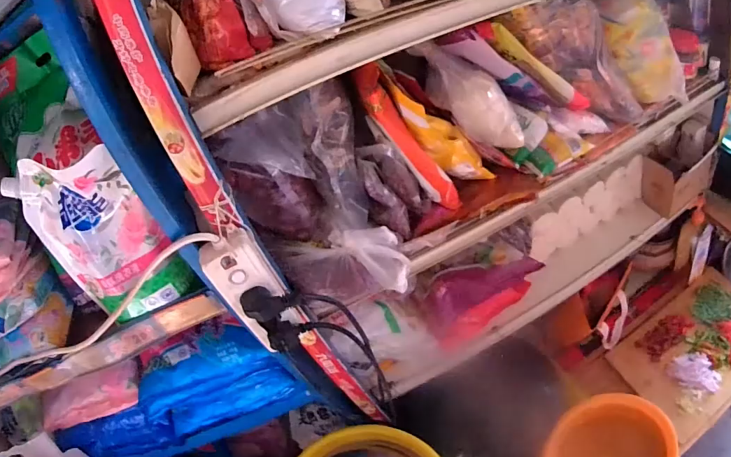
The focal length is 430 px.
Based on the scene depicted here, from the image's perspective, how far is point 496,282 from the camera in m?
0.776

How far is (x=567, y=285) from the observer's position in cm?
82.7

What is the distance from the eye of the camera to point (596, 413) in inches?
27.38

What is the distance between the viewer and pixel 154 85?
0.317 metres

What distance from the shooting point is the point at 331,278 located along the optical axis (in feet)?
1.706

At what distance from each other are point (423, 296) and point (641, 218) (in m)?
0.579

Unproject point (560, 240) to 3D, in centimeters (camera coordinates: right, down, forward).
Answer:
(42.7, 3.4, 88.6)

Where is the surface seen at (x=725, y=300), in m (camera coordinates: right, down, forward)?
(0.981, 0.244, 0.885)

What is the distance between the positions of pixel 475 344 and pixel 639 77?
23.15 inches

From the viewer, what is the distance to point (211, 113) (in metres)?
0.372

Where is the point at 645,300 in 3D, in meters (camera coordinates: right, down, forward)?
(0.831, 0.248, 1.098)

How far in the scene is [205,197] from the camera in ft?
1.314

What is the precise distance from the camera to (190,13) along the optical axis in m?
0.356

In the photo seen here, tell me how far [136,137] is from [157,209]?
7.2cm

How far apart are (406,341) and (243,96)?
0.560 metres

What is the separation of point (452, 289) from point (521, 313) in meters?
0.178

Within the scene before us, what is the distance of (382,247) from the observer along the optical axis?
500mm
